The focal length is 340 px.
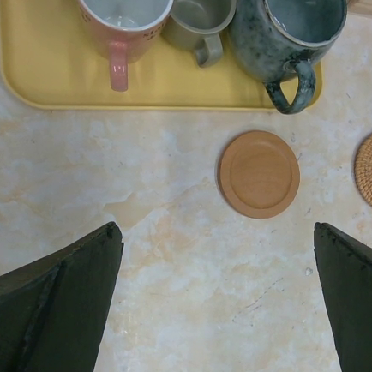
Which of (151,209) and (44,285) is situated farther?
(151,209)

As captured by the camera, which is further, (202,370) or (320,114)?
(320,114)

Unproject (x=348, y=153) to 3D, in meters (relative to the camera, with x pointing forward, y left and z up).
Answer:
(0.369, -0.186, 0.038)

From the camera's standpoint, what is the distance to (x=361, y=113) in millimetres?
375

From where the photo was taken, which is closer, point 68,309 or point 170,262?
point 68,309

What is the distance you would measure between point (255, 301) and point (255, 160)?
0.471 ft

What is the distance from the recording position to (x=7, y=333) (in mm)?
73

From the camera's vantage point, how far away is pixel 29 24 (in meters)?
0.300

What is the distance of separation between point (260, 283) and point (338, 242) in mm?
238

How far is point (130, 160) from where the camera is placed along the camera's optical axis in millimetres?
316

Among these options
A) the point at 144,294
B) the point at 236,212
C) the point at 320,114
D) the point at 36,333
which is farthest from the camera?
the point at 320,114

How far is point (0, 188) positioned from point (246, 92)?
0.796ft

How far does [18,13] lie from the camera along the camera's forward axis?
0.978 ft

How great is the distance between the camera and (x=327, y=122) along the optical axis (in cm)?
36.4

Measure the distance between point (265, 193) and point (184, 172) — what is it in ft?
0.280

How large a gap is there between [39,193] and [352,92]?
13.67 inches

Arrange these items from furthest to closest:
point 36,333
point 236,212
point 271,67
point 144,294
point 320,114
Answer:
point 320,114 > point 236,212 > point 144,294 > point 271,67 > point 36,333

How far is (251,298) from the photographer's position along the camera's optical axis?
335 millimetres

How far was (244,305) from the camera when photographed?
0.333 meters

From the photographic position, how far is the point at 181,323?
0.319m

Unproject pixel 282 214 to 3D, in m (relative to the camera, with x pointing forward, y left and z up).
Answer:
(0.346, -0.102, -0.030)

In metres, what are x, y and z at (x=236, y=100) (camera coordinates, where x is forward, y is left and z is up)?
(0.339, -0.052, 0.088)

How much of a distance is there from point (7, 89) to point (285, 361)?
371 mm
